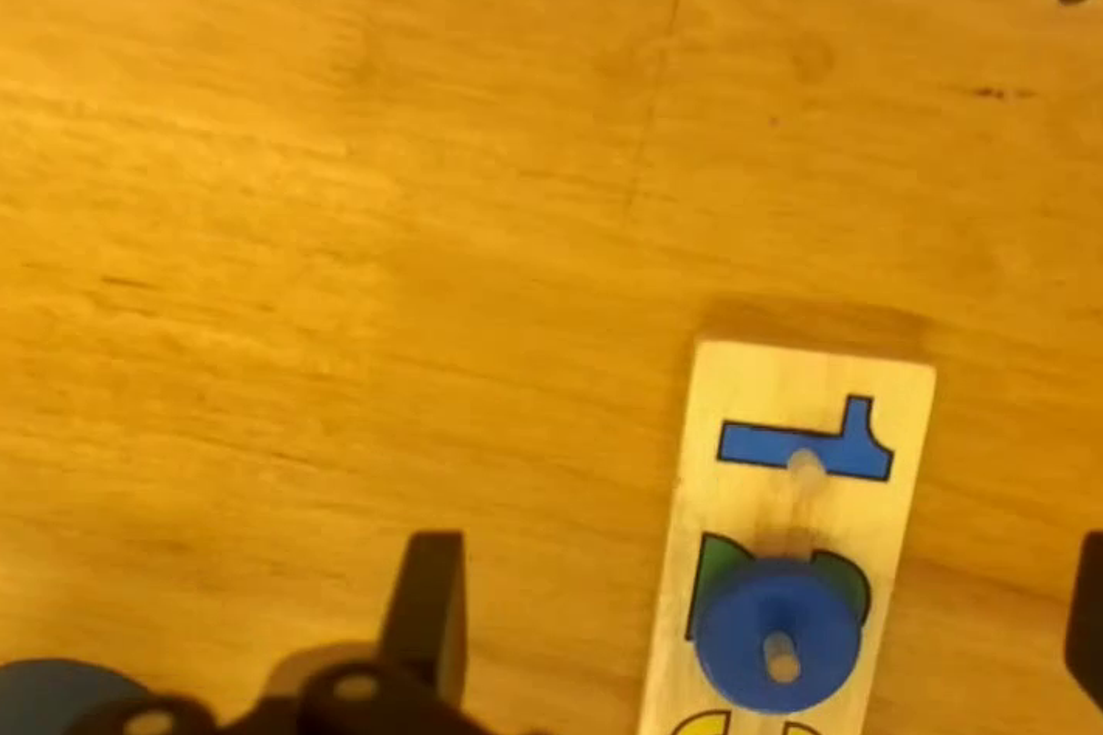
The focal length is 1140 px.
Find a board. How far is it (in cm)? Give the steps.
Position in the image: (719, 501)
Endpoints: (662, 569), (889, 603)
Size in the image = √((889 − 662)² + (603 − 569)²) = 230 px
Physical size ≈ 5.4 cm
Depth = focal length × physical size / size in the image = 1140 × 5.4 / 230 = 26.8 cm
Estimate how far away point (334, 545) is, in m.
0.279
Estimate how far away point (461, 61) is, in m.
0.244
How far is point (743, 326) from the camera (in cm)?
25.8
